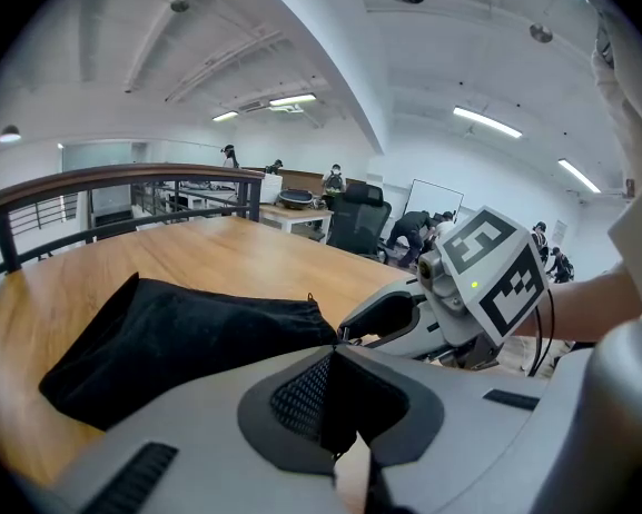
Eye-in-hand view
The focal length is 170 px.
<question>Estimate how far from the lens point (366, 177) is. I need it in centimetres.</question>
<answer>396 cm</answer>
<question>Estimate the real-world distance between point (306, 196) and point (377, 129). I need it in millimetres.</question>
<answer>2161 mm</answer>
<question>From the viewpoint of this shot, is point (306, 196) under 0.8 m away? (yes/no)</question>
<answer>no</answer>
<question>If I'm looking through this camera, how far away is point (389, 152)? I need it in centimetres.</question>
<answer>349 cm</answer>
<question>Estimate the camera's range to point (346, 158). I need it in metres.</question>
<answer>4.06 m</answer>
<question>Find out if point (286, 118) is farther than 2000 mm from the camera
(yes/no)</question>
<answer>yes</answer>
